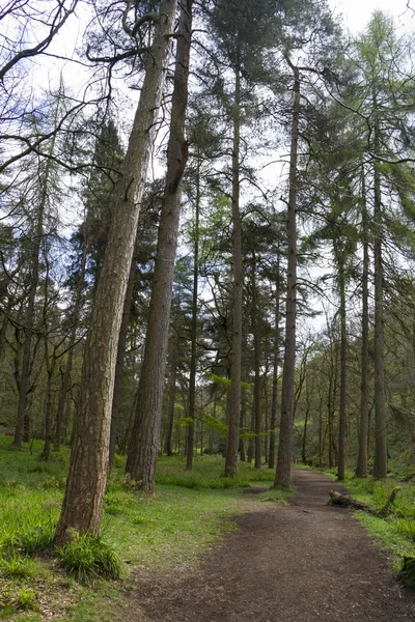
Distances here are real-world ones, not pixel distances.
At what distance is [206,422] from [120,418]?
44.3 feet

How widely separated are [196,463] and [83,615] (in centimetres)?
1796

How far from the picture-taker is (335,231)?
11922mm

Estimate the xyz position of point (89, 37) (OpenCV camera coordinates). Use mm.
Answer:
(-1900, -4412, 6910)

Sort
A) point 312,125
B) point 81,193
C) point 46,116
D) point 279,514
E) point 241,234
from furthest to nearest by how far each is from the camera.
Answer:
point 241,234, point 312,125, point 81,193, point 279,514, point 46,116

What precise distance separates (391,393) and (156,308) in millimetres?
11101

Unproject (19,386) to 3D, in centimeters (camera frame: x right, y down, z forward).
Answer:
(-840, 336, 1911)

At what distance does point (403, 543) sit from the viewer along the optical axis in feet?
19.7

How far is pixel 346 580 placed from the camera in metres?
4.50

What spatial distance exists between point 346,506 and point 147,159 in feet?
28.4

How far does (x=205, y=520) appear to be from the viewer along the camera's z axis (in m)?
7.25

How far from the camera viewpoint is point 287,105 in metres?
11.9

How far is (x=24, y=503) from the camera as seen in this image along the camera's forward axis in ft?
19.8

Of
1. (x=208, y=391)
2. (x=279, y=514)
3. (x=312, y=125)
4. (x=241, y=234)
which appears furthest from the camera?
(x=208, y=391)

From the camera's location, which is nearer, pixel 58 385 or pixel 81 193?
pixel 81 193

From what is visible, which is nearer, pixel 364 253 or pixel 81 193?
pixel 81 193

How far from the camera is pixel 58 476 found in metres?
9.84

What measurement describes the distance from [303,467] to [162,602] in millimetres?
29917

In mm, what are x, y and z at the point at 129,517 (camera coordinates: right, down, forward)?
(-1163, 3072, 6355)

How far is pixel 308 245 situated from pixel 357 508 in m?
7.82

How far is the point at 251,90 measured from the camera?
31.7 feet

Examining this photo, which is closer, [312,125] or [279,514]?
[279,514]

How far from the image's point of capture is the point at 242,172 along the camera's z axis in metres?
14.2
